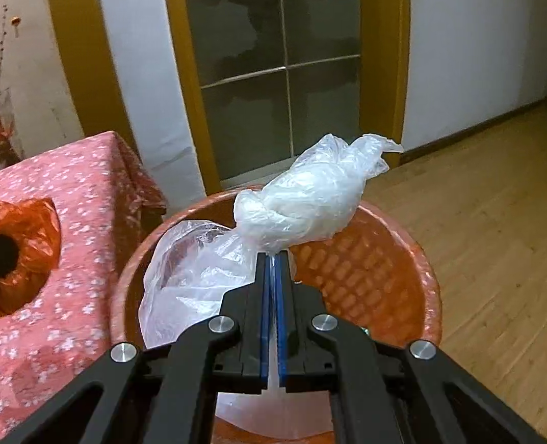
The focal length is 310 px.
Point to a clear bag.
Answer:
(304,203)

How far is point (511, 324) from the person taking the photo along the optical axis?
888mm

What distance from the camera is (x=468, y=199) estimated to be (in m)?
1.41

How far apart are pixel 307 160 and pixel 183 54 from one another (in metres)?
0.92

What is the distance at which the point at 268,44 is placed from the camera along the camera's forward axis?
124.5 cm

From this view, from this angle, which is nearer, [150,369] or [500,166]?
[150,369]

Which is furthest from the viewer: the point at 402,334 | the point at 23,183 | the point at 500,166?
the point at 500,166

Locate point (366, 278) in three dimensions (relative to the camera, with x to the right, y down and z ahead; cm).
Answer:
(10.6, 6.7, 34.8)

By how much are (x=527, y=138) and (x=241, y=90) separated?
2.23m

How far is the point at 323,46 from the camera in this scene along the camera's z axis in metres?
1.35

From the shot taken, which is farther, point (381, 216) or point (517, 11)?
point (517, 11)

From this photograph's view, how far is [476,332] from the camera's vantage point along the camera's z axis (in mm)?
907

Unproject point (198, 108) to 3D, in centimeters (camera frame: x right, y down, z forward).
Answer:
(-25.6, -38.2, 99.7)

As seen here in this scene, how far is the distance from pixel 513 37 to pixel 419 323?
2.53 meters

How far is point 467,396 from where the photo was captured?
0.05m

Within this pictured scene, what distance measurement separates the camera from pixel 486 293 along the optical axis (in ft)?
3.33

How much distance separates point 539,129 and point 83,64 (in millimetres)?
3197

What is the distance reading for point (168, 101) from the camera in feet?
3.11
